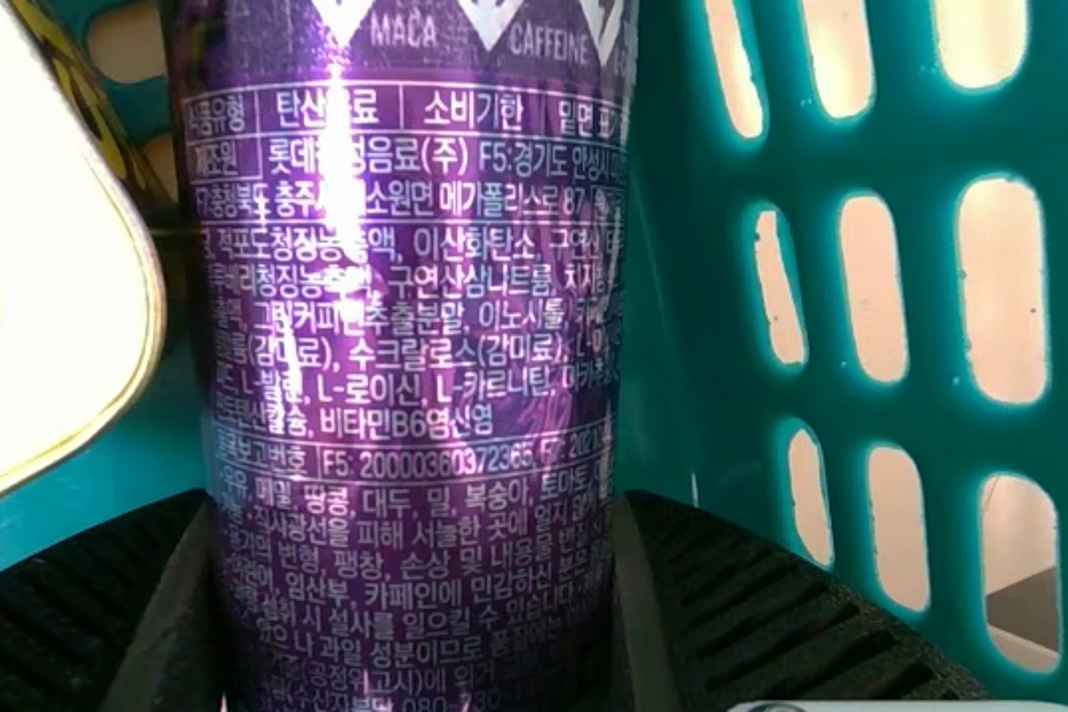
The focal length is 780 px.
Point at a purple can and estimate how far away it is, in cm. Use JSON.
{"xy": [410, 337], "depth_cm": 8.5}
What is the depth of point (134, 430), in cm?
12.8
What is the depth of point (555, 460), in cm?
9.4
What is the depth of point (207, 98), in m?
0.086
